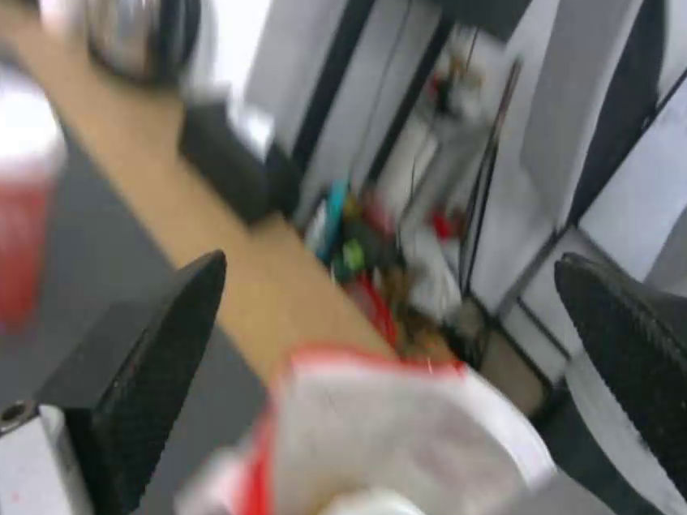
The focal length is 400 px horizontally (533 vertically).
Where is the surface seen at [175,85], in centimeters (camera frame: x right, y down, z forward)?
(-38.1, -29.2, 90.7)

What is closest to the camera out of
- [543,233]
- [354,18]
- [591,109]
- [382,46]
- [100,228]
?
[100,228]

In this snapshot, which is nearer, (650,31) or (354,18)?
(354,18)

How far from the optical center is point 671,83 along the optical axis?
1948 mm

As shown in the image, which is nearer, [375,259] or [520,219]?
[375,259]

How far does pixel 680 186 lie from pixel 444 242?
3.950ft

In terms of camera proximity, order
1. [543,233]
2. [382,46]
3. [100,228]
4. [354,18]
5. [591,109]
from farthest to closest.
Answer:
[543,233], [591,109], [382,46], [354,18], [100,228]

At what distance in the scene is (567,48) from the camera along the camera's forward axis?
1.375 meters

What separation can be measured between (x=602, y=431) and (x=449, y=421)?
65.8cm

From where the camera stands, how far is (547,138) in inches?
59.34

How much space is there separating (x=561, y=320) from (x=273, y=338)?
2.584 m

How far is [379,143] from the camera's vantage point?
1359mm

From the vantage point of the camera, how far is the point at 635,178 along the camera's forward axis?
1.960 meters

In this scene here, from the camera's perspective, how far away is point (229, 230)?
726 mm

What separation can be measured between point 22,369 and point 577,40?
1.584 meters

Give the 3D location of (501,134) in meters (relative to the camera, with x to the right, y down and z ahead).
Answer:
(1.051, -0.615, 2.593)

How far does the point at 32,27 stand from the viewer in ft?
2.505

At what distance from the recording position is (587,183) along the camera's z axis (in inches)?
53.62

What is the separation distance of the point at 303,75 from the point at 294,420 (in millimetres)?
769

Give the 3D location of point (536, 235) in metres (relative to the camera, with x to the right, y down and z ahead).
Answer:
(1.338, -0.114, 2.688)

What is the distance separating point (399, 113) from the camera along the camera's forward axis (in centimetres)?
131.2

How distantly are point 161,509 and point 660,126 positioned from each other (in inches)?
92.54

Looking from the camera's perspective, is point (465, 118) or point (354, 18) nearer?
point (354, 18)
